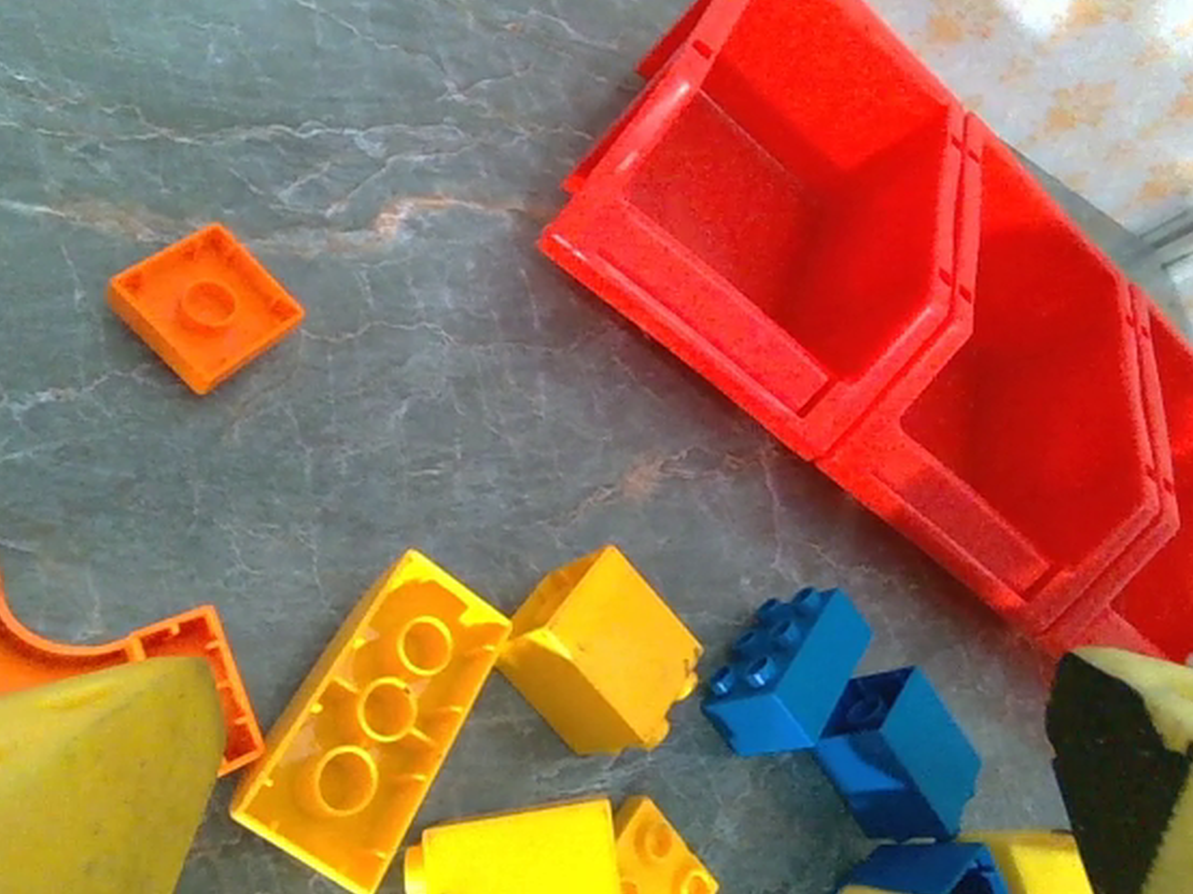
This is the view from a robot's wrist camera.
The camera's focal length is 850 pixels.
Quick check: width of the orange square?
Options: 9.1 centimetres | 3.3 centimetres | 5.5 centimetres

3.3 centimetres

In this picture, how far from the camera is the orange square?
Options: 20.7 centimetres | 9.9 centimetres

20.7 centimetres

